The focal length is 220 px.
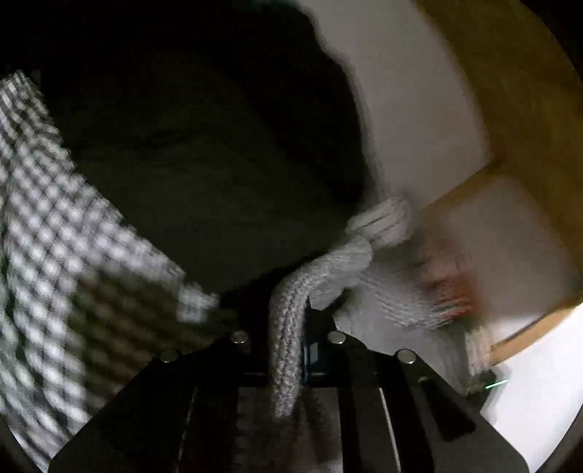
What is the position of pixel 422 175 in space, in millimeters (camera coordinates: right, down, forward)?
(916, -408, 1246)

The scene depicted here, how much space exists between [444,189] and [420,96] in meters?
0.765

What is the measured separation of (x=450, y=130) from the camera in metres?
0.976

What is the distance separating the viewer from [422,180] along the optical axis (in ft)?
4.174

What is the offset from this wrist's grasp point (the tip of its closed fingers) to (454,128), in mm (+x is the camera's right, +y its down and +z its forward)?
(1050, -707, 830)

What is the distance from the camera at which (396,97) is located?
2.895 ft

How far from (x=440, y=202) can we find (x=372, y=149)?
2.442 feet

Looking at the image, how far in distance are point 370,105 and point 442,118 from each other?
19.19 inches

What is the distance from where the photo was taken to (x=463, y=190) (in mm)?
1221

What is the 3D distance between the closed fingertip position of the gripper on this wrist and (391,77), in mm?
1184

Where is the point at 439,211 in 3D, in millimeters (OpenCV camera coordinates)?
(1131, -186, 1349)

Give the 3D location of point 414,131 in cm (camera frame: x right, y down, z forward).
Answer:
(74.1, -60.3, 102.2)

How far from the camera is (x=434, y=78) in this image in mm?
756

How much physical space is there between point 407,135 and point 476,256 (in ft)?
2.859

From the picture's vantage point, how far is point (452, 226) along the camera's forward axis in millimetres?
1240

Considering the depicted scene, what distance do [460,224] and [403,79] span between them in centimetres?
101.2

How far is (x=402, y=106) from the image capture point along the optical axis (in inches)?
36.06

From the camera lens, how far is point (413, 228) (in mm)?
1012

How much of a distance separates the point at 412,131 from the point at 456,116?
35.1 cm

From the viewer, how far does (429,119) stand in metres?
0.949
